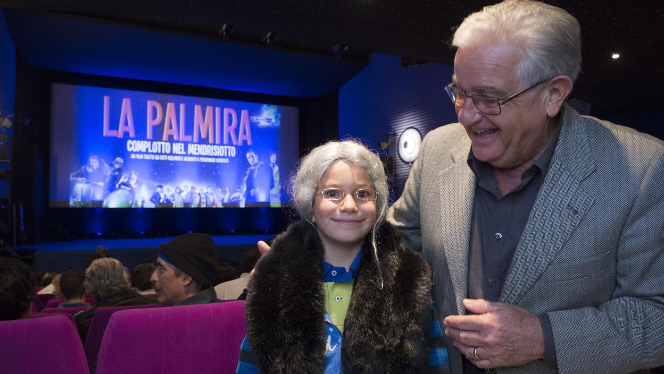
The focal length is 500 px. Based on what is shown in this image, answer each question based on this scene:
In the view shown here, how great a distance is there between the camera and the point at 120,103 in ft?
41.8

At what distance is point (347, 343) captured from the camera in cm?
125

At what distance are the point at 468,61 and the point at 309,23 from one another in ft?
8.50

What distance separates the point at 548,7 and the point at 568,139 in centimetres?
33

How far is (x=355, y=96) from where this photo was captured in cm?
1265

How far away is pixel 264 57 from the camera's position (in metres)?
11.8

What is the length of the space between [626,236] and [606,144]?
23cm

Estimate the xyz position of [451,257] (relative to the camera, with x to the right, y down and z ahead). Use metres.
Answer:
(0.31, 0.18, 1.30)

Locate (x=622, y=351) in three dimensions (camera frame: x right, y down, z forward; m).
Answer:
(0.64, 0.36, 1.10)

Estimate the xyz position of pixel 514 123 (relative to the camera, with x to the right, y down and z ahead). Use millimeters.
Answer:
(450, -157, 1232)

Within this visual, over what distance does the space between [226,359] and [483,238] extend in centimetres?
107

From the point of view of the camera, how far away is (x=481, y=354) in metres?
1.13

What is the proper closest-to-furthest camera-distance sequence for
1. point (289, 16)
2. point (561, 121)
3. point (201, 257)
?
point (561, 121) → point (201, 257) → point (289, 16)

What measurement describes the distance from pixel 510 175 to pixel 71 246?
437 inches

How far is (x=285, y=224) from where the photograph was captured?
15.1m

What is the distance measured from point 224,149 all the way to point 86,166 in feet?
11.3

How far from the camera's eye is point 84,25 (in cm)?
981

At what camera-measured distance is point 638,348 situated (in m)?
1.10

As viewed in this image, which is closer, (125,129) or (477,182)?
(477,182)

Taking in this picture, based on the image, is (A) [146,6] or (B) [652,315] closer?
(B) [652,315]

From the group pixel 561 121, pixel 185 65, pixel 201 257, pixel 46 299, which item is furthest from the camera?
pixel 185 65

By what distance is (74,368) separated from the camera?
60.9 inches

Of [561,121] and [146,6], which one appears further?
[146,6]
